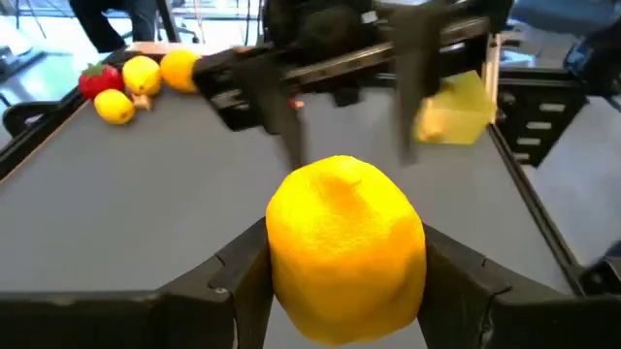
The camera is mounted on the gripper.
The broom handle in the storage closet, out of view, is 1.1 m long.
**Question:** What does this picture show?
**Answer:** A robot gripper's view of a grey tabletop, with a round yellow-orange object held up close, another gripper above it, and some fruit-like objects and a yellow block farther back.

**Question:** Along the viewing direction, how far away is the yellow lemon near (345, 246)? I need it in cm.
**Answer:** 7.9

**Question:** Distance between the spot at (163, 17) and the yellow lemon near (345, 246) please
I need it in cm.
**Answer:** 234.0

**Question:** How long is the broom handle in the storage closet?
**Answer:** The broom handle is 1.1 m long.

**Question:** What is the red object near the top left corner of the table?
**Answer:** A strawberry, possibly a toy

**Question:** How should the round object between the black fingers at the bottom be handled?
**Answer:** Grip it gently from both sides

